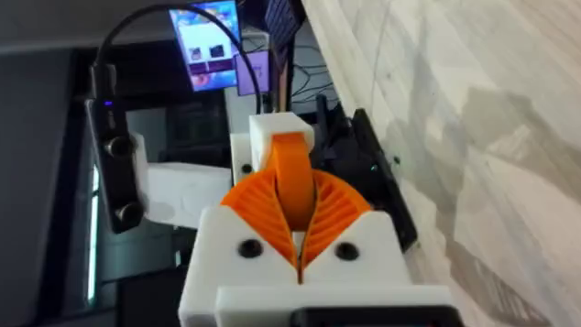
1. Now find how far point <29, 264> is from point <35, 176>. I need it in m.
0.56m
2. Is point <82, 21> further back in the scene than point <171, 78>? Yes or no?
no
3. So which is further, point <29, 264> or point <154, 294>?
point <29, 264>
4. How far away does point <208, 82> sit from the point where this was shot (m)?
2.56m
5. How far does point <35, 176> lie from the point of view of this shot (m)?
2.18m
6. How far is point <60, 46> from me, looking through this camera (m)?
2.45m
